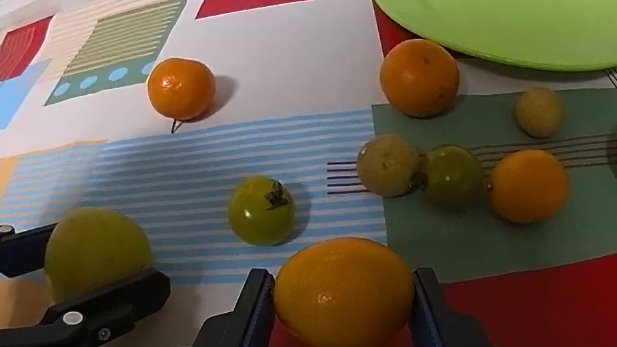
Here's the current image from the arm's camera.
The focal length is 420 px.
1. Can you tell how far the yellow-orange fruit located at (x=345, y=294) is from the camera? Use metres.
0.102
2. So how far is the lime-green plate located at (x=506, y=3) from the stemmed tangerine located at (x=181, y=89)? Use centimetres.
24.2
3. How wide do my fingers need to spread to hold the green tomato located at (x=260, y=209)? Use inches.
1.1
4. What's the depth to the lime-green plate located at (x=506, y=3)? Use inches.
11.4
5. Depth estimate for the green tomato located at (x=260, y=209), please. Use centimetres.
16.5
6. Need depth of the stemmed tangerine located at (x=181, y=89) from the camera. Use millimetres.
220
